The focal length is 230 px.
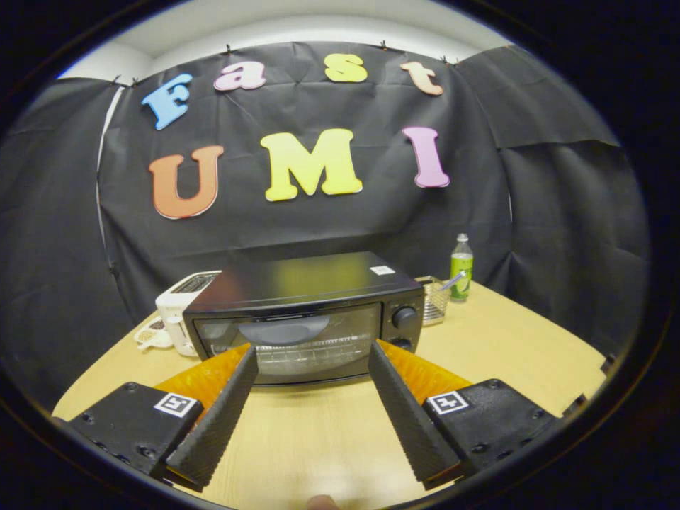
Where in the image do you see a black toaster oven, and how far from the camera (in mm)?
[307,283], 314 mm

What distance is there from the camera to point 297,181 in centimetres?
74.1

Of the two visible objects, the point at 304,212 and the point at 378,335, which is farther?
the point at 304,212

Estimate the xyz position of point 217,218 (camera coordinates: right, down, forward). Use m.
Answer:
(-0.414, -0.146, 0.687)

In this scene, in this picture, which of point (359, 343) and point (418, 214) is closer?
point (359, 343)

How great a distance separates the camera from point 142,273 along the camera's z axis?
624 mm

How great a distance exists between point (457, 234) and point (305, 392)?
2.678 feet

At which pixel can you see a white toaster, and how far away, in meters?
(176, 304), 0.319 meters

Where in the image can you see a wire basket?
[436,297]

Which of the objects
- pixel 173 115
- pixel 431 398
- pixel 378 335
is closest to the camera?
pixel 431 398

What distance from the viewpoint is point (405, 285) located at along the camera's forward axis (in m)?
0.286

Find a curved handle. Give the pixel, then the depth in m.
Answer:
(285, 330), 0.236 m

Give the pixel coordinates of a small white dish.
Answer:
[151, 333]

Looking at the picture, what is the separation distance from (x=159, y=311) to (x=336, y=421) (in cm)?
38.2

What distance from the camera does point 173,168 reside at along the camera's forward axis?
637 millimetres

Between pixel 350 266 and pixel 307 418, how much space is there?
11.32 inches

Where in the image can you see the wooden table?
[513,354]

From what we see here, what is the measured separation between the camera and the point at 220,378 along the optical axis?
3.46 inches

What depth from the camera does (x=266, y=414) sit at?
0.242 metres

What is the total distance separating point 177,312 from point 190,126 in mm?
862

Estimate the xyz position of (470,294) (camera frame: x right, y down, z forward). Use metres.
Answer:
(0.371, 0.122, 0.555)

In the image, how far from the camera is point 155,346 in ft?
1.153

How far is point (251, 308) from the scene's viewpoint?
24.3 centimetres
